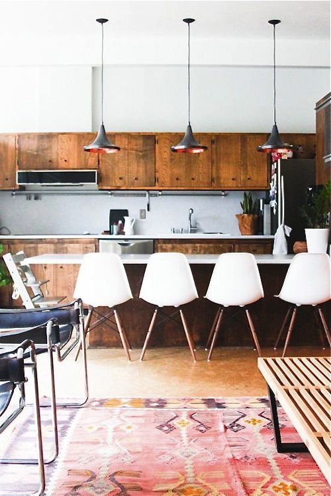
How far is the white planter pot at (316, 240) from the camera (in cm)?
490.2
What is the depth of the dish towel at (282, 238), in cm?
632.8
